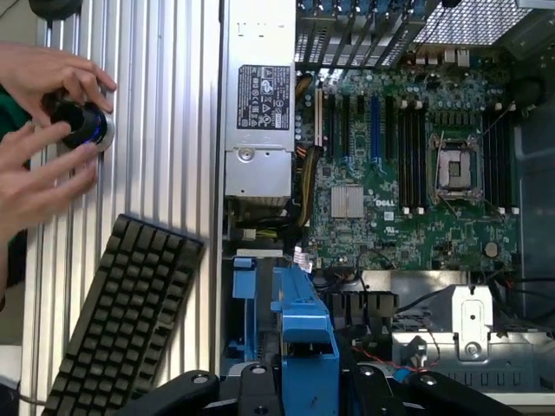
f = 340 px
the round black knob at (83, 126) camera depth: 439 mm
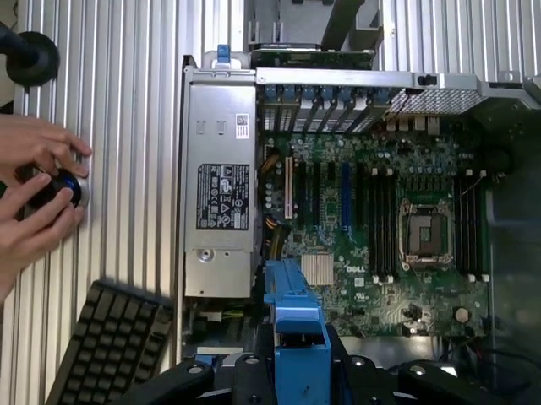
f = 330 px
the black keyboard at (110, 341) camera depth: 439 mm
